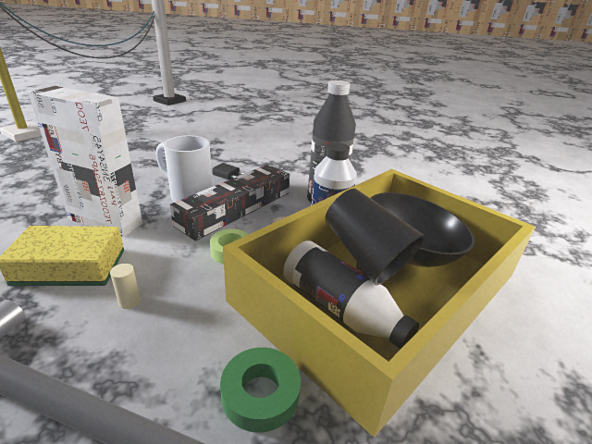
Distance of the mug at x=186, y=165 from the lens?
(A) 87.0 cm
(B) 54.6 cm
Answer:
B
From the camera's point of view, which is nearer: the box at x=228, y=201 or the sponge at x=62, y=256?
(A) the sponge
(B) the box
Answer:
A
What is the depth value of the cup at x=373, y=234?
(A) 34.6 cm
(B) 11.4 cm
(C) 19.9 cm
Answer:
A
